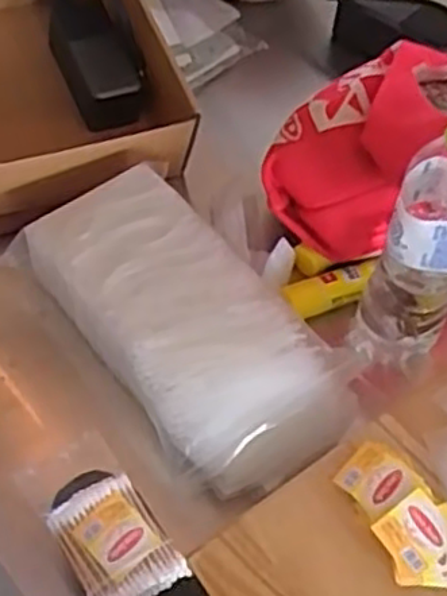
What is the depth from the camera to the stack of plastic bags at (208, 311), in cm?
62.8
